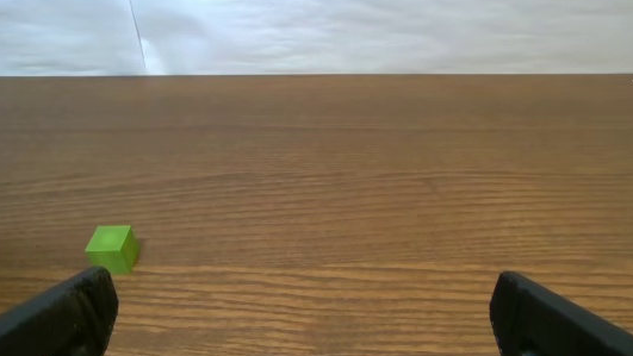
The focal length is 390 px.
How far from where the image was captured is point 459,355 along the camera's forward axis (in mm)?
252

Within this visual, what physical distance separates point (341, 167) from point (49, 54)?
1.650 feet

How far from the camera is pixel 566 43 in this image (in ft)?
1.972

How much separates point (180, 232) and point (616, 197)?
409 mm

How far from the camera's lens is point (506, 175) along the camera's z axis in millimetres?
408

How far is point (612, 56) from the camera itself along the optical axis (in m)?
0.617

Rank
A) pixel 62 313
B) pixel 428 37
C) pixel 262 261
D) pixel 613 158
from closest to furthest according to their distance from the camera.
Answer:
1. pixel 62 313
2. pixel 262 261
3. pixel 613 158
4. pixel 428 37

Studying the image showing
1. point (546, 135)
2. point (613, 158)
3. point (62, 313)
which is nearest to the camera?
point (62, 313)

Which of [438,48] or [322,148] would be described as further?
[438,48]

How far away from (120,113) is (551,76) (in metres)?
0.637

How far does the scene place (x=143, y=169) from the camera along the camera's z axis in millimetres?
404

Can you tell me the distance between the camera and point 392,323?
0.882ft

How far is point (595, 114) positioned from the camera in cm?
51.7

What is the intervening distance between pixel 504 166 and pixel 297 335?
0.292 metres

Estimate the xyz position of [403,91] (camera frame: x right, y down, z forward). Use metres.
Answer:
(0.125, -0.126, 0.567)

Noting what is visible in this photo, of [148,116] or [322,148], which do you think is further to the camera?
[148,116]

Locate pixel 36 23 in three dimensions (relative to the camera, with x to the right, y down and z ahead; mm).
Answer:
(-413, -229, 552)

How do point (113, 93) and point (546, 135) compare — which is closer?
point (546, 135)

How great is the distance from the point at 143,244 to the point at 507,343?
295mm

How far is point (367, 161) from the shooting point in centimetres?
42.4

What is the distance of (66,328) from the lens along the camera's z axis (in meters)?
0.078

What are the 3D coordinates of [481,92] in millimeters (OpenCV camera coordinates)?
(237, -124, 569)

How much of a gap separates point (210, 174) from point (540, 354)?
1.171 ft
